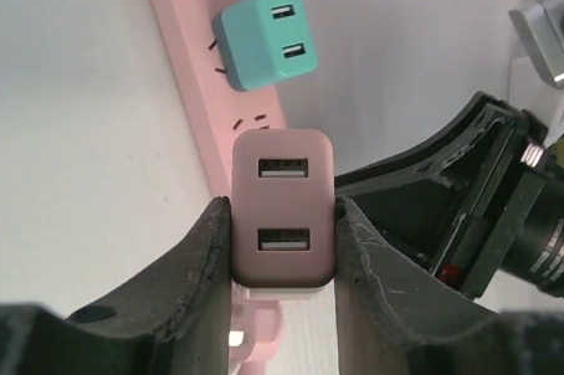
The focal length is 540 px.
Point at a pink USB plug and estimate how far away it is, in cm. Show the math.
Position in the image: (283, 157)
Edge pixels: (282, 129), (282, 288)
Span in pixels = 288 - 129 = 159 px
Physical span: about 3.8 cm
Distance = focal length * physical span / span in pixels = 540 * 3.8 / 159 = 12.9 cm
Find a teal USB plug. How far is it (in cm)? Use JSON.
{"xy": [261, 27], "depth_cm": 25.0}
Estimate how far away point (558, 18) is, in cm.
23.1
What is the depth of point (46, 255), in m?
0.246
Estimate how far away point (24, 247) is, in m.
0.240
